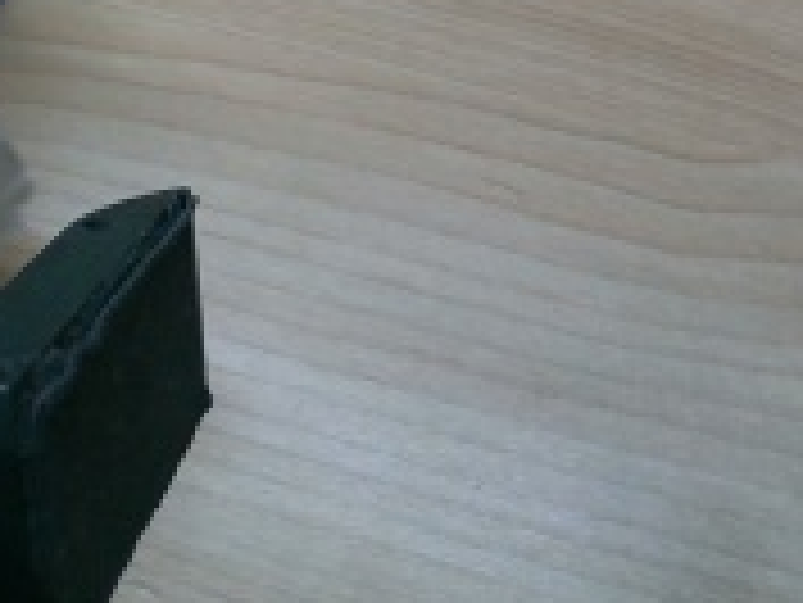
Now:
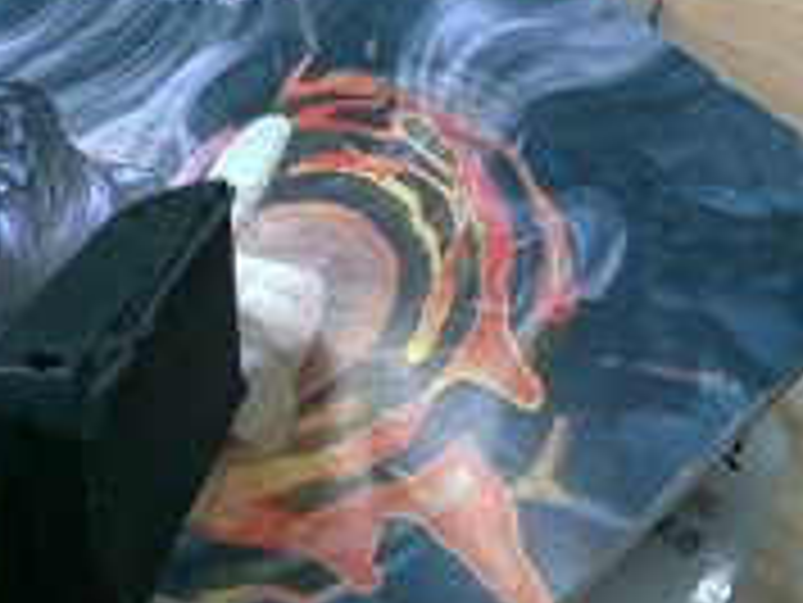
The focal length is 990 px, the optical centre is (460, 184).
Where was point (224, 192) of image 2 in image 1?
out of view
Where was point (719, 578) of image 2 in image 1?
out of view
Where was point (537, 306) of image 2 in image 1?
out of view
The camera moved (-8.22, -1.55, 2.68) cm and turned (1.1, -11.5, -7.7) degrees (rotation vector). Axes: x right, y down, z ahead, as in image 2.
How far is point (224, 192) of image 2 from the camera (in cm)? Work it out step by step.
Same point in image 1: out of view, so can't triangulate
Depth ≈ 8.9 cm
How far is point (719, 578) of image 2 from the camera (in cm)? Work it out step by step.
Same point in image 1: out of view, so can't triangulate
Depth ≈ 12.6 cm
